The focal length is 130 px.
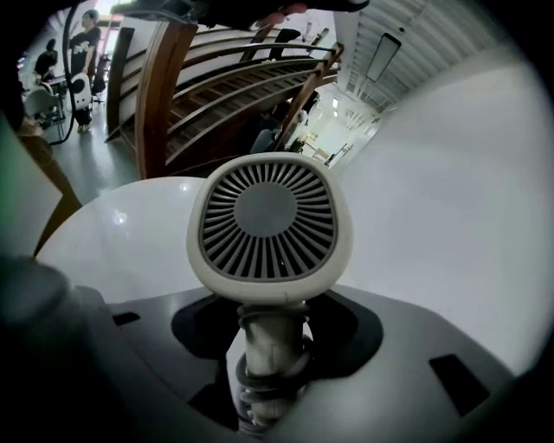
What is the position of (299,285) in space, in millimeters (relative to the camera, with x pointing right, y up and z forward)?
(11, -34, 62)

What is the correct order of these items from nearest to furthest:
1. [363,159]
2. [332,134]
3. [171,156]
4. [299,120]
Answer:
[171,156], [363,159], [299,120], [332,134]

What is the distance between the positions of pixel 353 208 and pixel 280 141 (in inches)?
76.07

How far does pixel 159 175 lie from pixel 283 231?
47.95 inches

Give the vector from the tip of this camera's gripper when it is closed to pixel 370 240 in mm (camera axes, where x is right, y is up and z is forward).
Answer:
(461, -50, 450)

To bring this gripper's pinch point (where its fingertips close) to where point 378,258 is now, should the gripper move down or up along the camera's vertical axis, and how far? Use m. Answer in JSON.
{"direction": "down", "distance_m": 0.102}

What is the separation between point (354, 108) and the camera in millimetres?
3038

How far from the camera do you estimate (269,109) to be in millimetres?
1521

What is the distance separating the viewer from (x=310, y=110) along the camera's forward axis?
2935 millimetres

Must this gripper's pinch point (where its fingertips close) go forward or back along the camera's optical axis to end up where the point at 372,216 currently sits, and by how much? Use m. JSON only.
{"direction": "forward", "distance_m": 0.563}

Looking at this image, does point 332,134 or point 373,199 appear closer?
point 373,199

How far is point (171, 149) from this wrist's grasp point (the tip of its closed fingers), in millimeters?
1416

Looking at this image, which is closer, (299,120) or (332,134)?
(299,120)

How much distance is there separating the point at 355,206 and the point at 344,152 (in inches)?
124.71

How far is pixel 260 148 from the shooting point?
5.968 ft

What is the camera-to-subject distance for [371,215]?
689 mm

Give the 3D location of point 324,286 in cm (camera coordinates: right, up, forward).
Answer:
(2.4, -3.5, 6.2)

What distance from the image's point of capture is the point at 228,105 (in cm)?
113.4

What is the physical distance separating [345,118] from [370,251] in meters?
5.581

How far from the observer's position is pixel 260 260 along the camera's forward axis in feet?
0.235

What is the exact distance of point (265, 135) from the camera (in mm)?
1614

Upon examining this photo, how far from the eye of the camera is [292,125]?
7.663 feet

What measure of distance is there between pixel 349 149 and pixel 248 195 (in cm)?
387.9

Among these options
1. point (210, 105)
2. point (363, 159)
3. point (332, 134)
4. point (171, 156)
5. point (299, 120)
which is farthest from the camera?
point (332, 134)

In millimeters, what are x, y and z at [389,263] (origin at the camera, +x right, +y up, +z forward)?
(404, -159, 378)

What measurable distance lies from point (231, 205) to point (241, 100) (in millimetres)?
1828

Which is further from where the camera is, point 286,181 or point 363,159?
point 363,159
